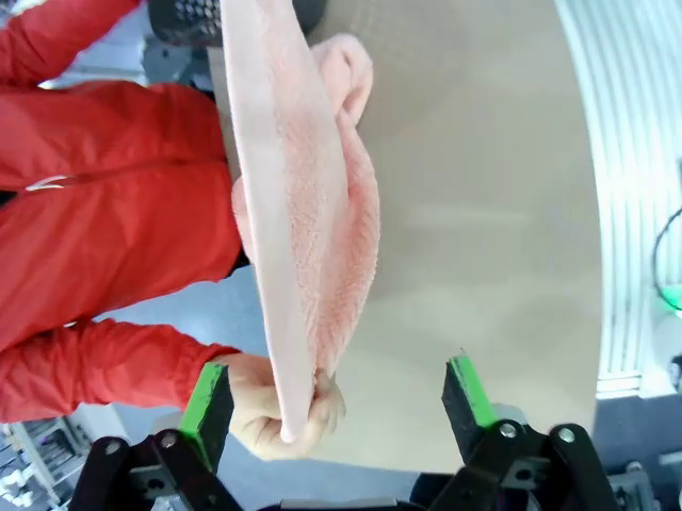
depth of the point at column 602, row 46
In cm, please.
48.6 cm.
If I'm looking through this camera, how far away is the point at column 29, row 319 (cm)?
36.7 cm.
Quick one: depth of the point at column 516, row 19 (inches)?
17.0 in.
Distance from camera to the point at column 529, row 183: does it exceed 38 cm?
Yes.
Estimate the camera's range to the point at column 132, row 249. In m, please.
0.497 m.
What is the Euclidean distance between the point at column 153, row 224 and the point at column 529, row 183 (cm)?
54.5 cm.
